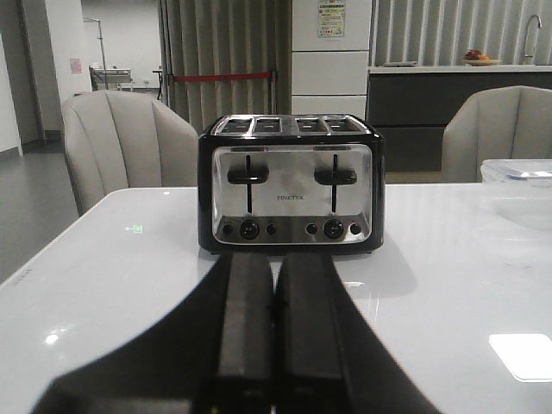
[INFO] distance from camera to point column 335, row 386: 6.6 centimeters
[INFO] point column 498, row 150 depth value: 165.1 centimeters
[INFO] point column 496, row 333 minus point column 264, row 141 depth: -12.1 centimeters
